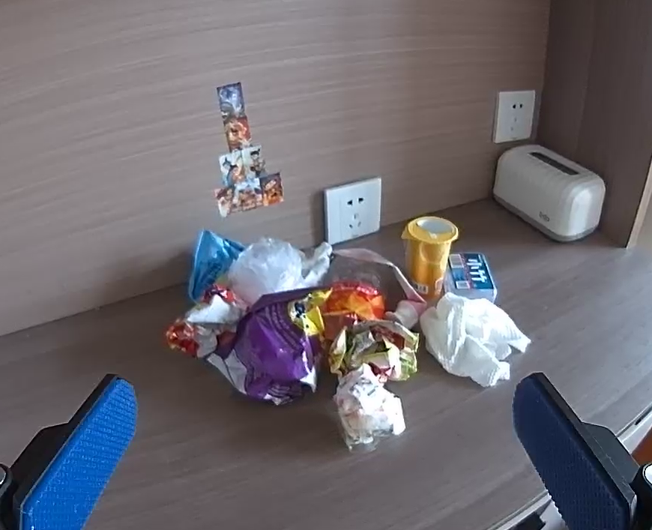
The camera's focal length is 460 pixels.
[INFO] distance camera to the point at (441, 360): 17.8 inches.
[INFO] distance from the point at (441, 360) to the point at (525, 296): 6.7 inches.
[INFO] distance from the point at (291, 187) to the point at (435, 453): 14.4 inches.
